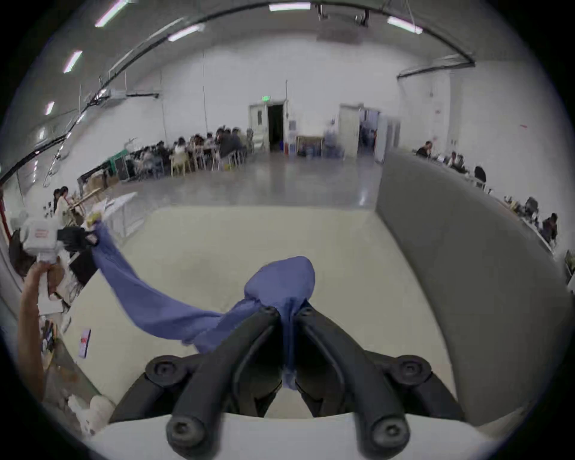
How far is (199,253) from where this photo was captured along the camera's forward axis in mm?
859

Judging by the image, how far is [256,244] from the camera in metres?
0.928

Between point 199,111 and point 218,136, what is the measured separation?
351.9cm

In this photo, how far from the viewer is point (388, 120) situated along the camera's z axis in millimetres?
4615

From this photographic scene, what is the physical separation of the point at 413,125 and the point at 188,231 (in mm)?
8651

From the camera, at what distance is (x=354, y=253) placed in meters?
0.849

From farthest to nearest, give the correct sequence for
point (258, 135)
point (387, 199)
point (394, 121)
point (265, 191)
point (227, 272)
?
point (258, 135) → point (394, 121) → point (265, 191) → point (387, 199) → point (227, 272)

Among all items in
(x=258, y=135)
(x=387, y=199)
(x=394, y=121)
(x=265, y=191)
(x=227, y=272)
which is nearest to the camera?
(x=227, y=272)

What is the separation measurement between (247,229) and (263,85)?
6.928 m

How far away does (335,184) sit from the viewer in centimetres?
338.4

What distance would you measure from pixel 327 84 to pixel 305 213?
6.726 meters

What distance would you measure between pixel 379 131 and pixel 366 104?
124.6 centimetres

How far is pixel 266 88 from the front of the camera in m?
5.112

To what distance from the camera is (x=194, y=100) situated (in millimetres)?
5235

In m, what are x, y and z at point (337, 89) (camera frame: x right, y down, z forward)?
(1.919, -5.455, 4.920)

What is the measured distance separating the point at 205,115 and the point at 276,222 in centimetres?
747.5

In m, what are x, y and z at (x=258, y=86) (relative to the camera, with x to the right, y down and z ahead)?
(-1.128, -5.614, 5.074)

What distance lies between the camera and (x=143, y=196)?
3.315m

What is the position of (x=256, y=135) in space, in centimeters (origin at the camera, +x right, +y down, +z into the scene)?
(-127.8, -389.7, 622.5)

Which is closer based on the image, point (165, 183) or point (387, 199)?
point (387, 199)

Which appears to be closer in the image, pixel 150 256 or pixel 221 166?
pixel 150 256

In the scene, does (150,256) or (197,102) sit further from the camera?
(197,102)

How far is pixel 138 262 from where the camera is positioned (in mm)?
777
